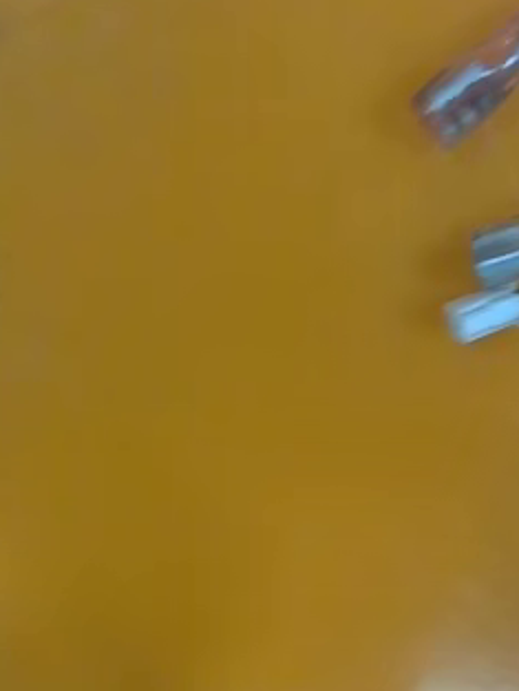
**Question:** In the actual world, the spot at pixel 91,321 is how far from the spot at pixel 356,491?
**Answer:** approximately 4.1 centimetres

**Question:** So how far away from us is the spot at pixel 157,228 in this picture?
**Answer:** approximately 10.6 centimetres

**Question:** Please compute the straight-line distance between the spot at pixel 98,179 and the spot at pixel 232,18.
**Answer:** approximately 2.4 centimetres

